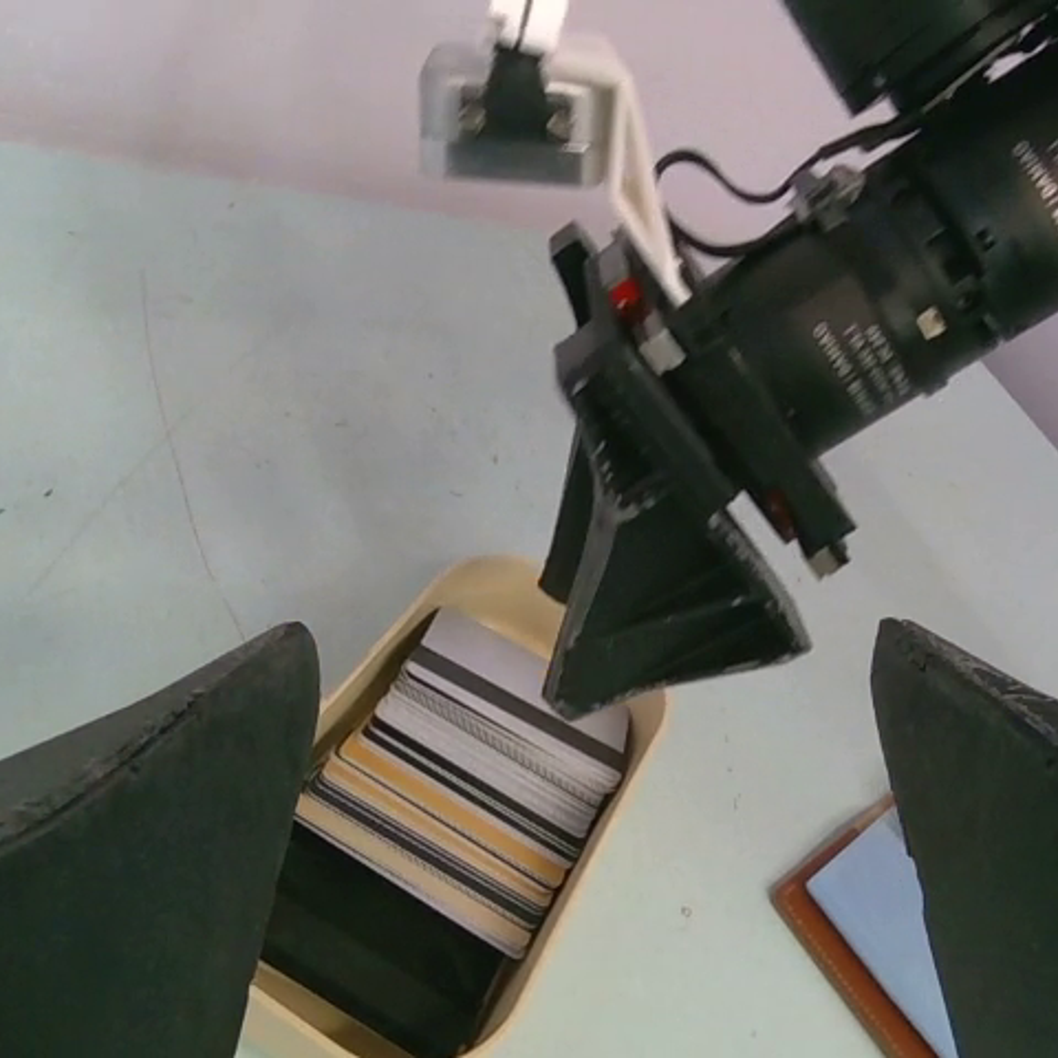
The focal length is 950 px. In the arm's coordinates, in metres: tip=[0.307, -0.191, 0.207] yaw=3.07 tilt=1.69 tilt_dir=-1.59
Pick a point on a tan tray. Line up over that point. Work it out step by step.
Tan tray: pixel (492, 605)
Spot straight below the gripper: (334, 1030)
Offset right in the image ≈ 0.029 m
Offset up in the image ≈ 0.167 m
Image right, in the arm's axes = (cos(yaw), sin(yaw)) = (cos(3.07), sin(3.07)) = (-0.997, 0.072)
Image up, in the arm's axes = (-sin(yaw), cos(yaw)) = (-0.072, -0.997)
Move = offset right × image right + offset up × image up = 0.029 × (-0.997, 0.072) + 0.167 × (-0.072, -0.997) = (-0.041, -0.164) m
New position = tip + move = (0.307, -0.191) + (-0.041, -0.164) = (0.266, -0.355) m
Length of the move = √((-0.041)² + (-0.164)²) = 0.169 m
Already lined up (within 0.02 m)? 0.169 ≥ 0.02, so no
